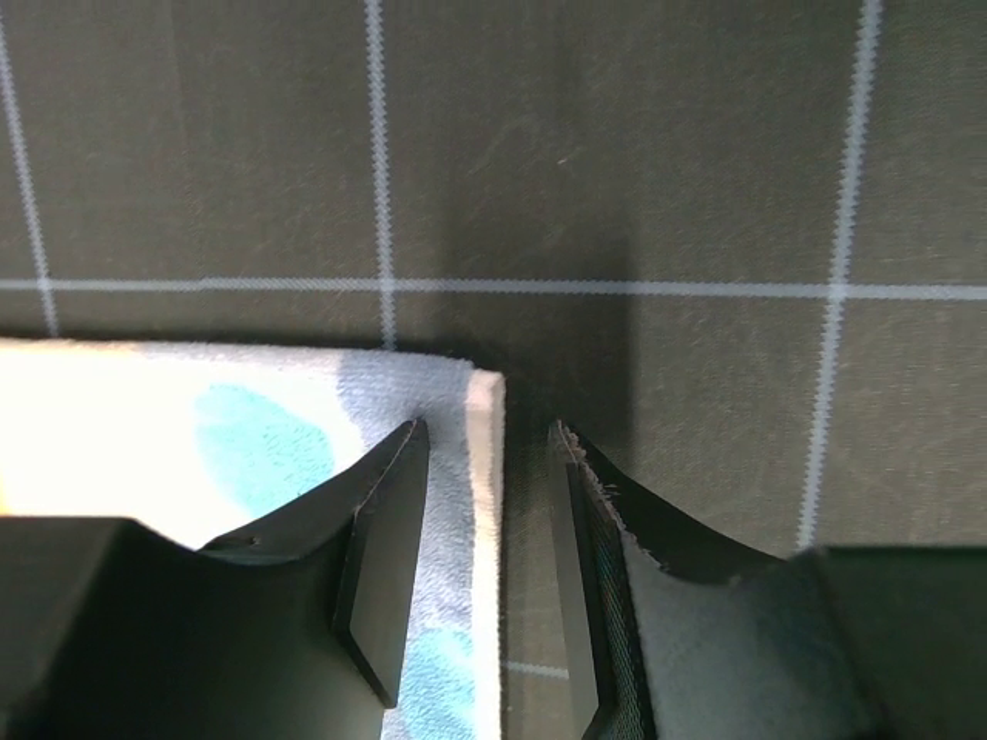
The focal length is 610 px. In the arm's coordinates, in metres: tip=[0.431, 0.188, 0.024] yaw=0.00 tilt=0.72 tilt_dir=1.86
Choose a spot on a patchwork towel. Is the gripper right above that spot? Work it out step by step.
Patchwork towel: pixel (190, 440)
Spot straight below the gripper: (484, 442)
Error right in the picture ≈ -0.085 m
Error up in the picture ≈ -0.006 m
Picture right, in the arm's axes = (cos(yaw), sin(yaw)) = (cos(0.00), sin(0.00)) = (1.000, 0.000)
Picture up, in the arm's axes = (-sin(yaw), cos(yaw)) = (0.000, 1.000)
Move = error right · picture right + error up · picture up = -0.085 · (1.000, 0.000) + (-0.006) · (0.000, 1.000) = (-0.085, -0.006) m
Target = tip + move = (0.431, 0.188) + (-0.085, -0.006) = (0.346, 0.182) m
Length of the move = √((-0.085)² + (-0.006)²) = 0.085 m
Lined up (within 0.02 m)? 0.085 ≥ 0.02, so no
